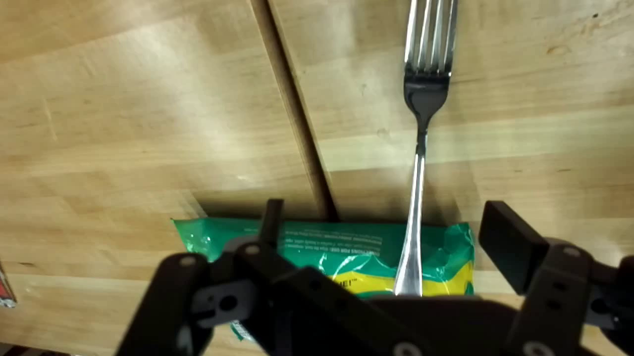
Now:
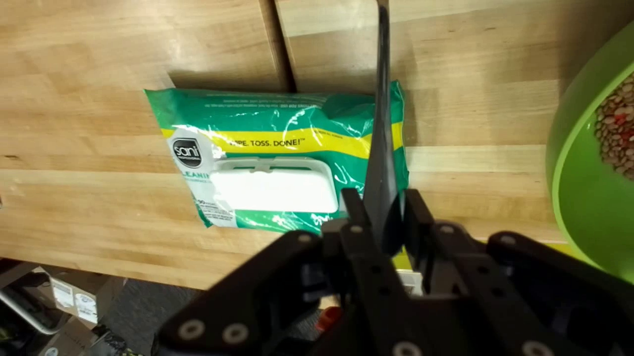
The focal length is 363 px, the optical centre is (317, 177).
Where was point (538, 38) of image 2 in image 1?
[622, 180]
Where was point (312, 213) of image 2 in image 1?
hidden
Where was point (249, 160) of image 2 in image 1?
hidden
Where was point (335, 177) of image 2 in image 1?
hidden
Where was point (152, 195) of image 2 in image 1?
hidden
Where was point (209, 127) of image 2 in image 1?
hidden
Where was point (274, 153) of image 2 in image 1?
hidden
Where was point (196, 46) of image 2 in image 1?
[226, 177]
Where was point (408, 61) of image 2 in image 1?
[466, 196]
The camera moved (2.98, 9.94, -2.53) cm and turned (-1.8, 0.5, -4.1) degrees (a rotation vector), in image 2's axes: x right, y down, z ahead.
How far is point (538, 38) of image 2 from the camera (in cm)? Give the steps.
In image 1: (622, 180)
Lens distortion: small
Corrected for the turn = (622, 180) rotated by (1.8, -0.5, 4.1) degrees = (616, 190)
Parallax in y = 190 - 38 = 152 px
Pixels from centre = 190 - 177 = 13 px
Depth = (focal length * move down - pixels from centre * move ahead) / parallax = (363 * 9.94 - 13 * (-2.53)) / 152 = (3608.22 - (-32.89)) / 152 = 3641.11 / 152 = 24.0 cm
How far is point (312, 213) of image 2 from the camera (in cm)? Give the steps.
In image 1: hidden, so can't triangulate
Depth by eye ~ 34.5 cm
